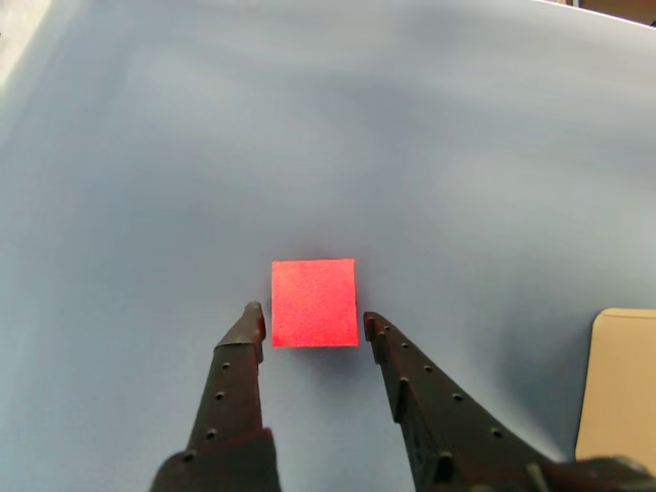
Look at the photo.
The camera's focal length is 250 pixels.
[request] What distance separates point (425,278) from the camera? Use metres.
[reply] 0.156
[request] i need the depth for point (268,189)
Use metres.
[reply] 0.165
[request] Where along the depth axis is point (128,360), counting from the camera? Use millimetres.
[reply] 156
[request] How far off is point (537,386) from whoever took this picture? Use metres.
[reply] 0.150
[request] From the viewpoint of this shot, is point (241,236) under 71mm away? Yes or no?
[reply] no
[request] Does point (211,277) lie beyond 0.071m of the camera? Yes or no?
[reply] yes
